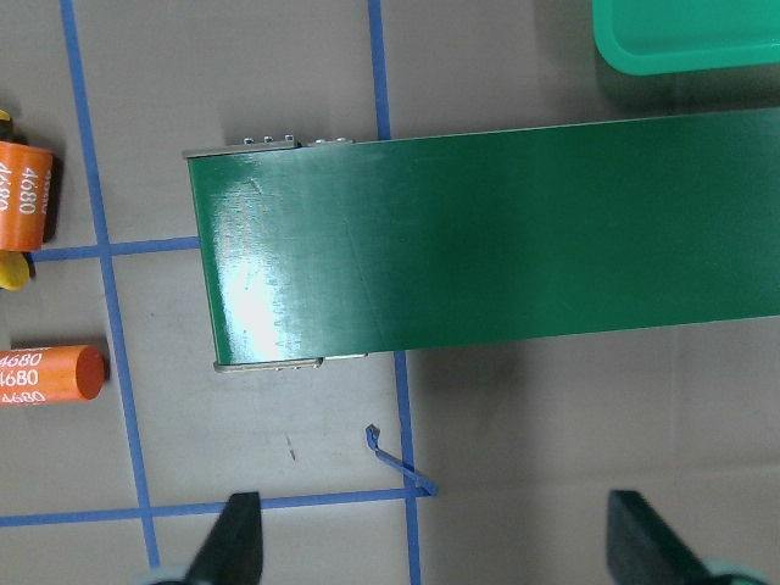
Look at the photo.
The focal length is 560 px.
**Question:** Holding the gripper still, which way must the cylinder at x=42, y=374 be shifted, left or right as the camera sees it, to end up at the gripper?
**Answer:** right

**Question:** Someone facing the camera is told to glance toward the green tray at x=646, y=37. With 12 o'clock straight ahead, should they glance nearer 3 o'clock or 9 o'clock?
**Answer:** 9 o'clock

